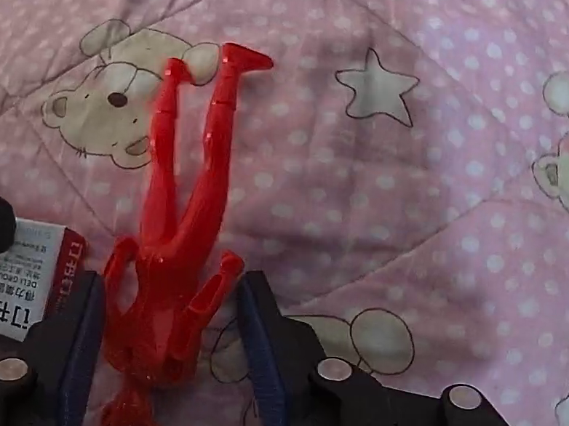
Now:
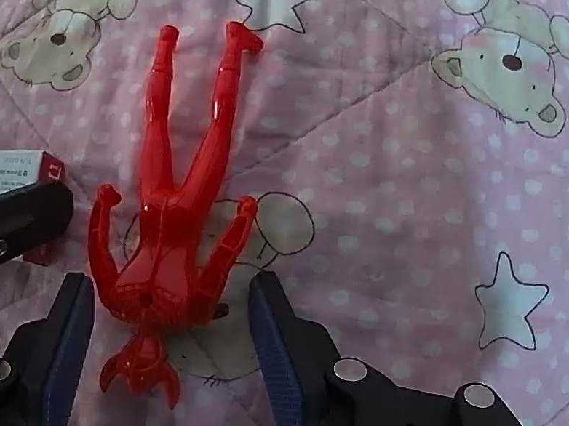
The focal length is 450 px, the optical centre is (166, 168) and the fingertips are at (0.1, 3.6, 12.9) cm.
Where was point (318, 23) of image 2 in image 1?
[426, 117]
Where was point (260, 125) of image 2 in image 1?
[370, 235]
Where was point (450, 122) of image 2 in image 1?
[548, 239]
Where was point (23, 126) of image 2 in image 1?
[79, 207]
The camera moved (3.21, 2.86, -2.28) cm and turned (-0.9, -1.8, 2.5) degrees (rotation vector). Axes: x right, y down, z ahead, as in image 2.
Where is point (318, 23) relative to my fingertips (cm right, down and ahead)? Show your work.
Same point in image 1: (426, 117)
Lens distortion: too large to triangulate
Depth ≈ 14.4 cm
Right of the camera ≈ 5.3 cm
Down from the camera ≈ -5.0 cm
From the fingertips = (right, down, depth) - fingertips = (5.3, -5.0, 14.4) - (0.1, 3.6, 12.9) = (5.2, -8.6, 1.5) cm
Would the fingertips close on that exact spot? no
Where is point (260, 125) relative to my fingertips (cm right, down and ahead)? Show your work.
Same point in image 1: (370, 235)
Lens distortion: too large to triangulate
Depth ≈ 13.9 cm
Right of the camera = (x - centre x) · depth / focal length = (260 - 166) · 13.9 / 450 = 2.9 cm
Down from the camera = (y - centre y) · depth / focal length = (125 - 168) · 13.9 / 450 = -1.3 cm
From the fingertips = (right, down, depth) - fingertips = (2.9, -1.3, 13.9) - (0.1, 3.6, 12.9) = (2.8, -4.9, 1.0) cm
Would the fingertips close on that exact spot? no
